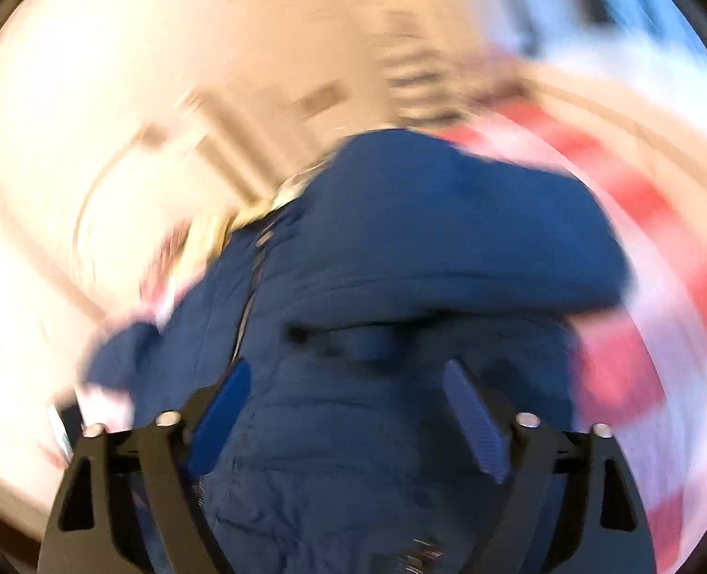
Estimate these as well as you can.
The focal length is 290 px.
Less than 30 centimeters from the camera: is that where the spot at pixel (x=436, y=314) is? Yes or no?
yes
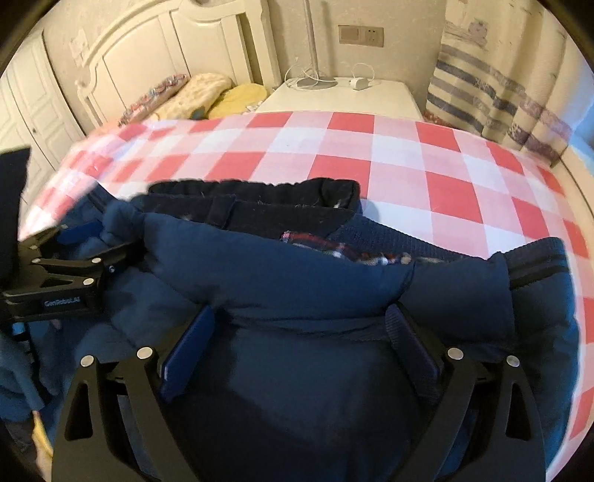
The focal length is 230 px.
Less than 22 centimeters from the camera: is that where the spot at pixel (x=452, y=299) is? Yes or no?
yes
